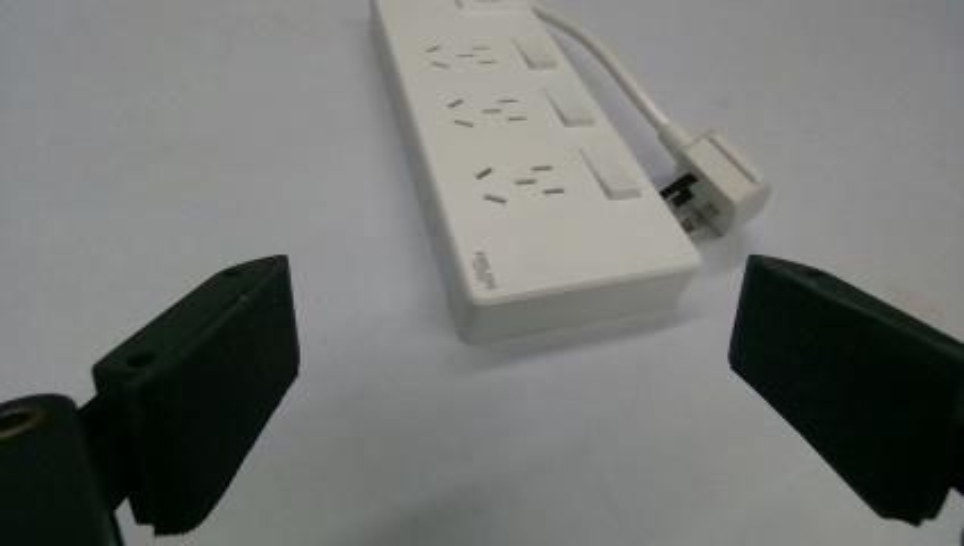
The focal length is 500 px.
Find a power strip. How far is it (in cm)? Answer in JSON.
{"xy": [560, 242], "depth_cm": 16.9}
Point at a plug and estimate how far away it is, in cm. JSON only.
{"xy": [724, 185], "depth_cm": 18.8}
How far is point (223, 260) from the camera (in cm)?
17.7
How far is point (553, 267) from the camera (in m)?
0.162
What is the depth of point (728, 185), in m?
0.188
